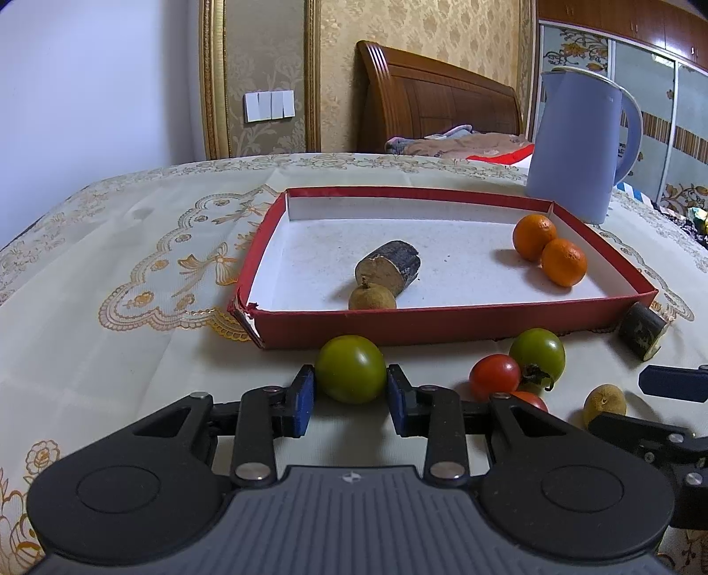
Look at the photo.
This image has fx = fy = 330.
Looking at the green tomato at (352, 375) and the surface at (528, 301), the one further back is the surface at (528, 301).
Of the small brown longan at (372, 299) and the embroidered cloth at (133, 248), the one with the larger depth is the embroidered cloth.
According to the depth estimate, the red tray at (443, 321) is 17.6 centimeters from the camera.
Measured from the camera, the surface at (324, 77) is 100.2 centimeters away.
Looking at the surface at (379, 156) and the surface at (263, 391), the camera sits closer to the surface at (263, 391).
